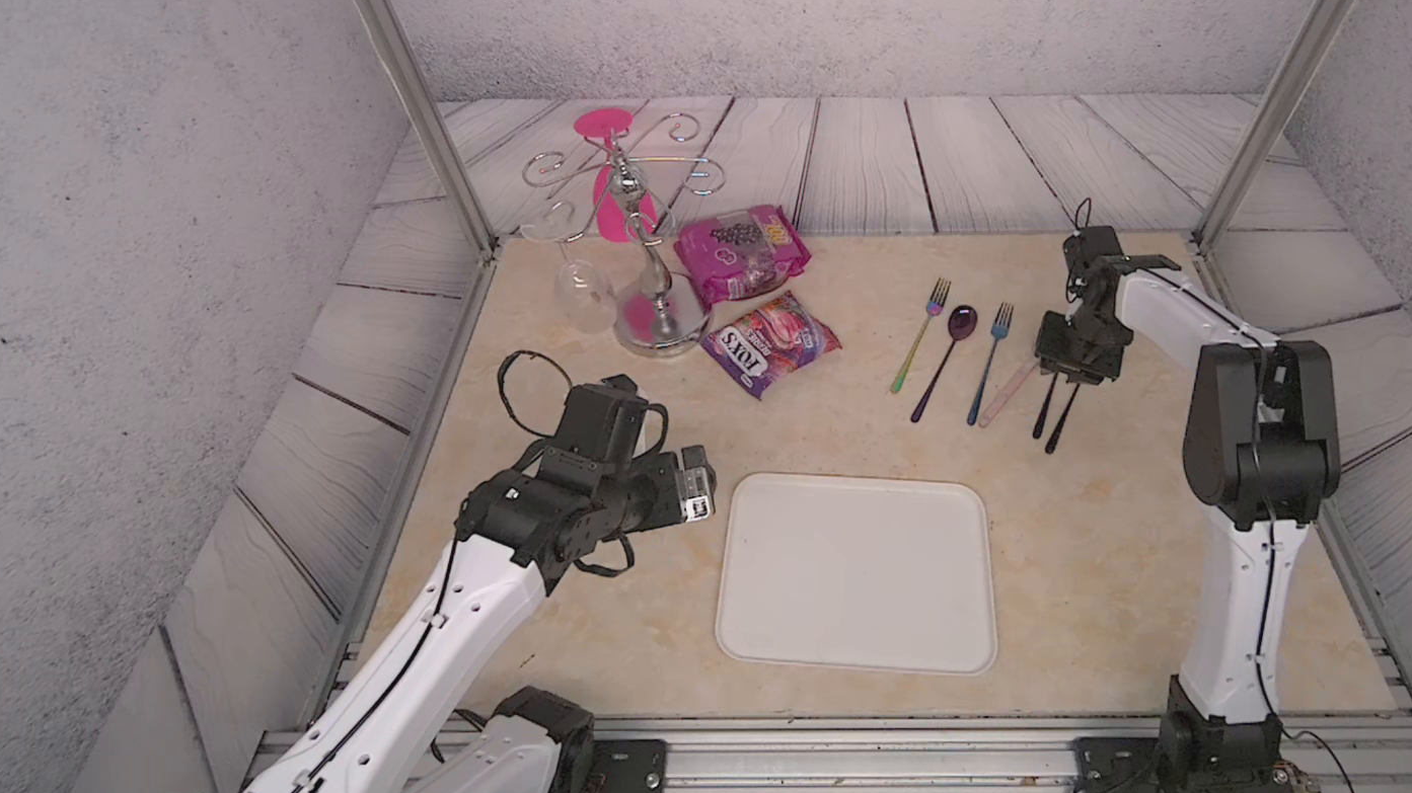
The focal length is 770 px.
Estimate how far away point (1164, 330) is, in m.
0.691
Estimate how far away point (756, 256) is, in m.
1.141
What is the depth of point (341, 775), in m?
0.410
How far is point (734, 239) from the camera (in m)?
1.134
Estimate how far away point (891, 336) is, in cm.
111.0
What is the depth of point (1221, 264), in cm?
124.4
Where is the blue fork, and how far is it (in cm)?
(1002, 318), 112.6 cm
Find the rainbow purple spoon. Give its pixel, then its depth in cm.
(961, 324), 110.9 cm
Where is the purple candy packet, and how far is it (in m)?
(769, 341), 1.075 m
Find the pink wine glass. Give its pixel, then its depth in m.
(622, 210), 0.972 m
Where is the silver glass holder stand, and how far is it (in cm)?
(660, 313), 111.9 cm
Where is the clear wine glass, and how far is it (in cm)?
(586, 299), 94.5 cm
